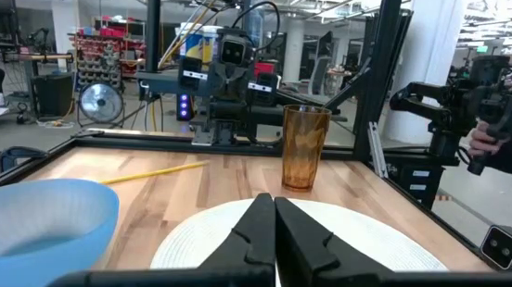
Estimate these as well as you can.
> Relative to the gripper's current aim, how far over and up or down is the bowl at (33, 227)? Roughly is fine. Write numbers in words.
twenty-five centimetres left / thirteen centimetres down
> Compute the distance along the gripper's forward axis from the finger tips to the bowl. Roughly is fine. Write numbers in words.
eighteen centimetres
